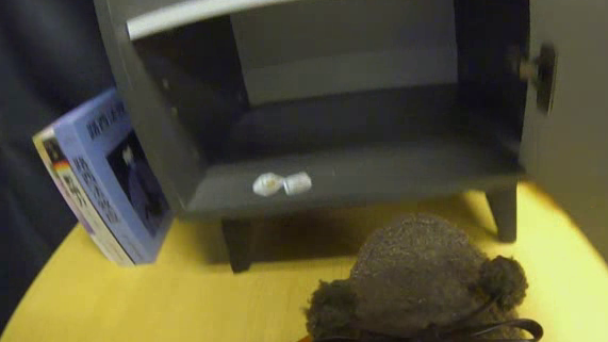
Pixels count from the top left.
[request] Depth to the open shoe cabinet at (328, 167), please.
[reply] About 360 millimeters.
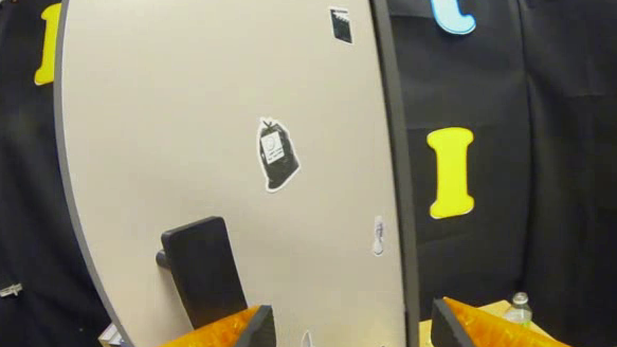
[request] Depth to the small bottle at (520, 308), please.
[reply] About 586 millimeters.
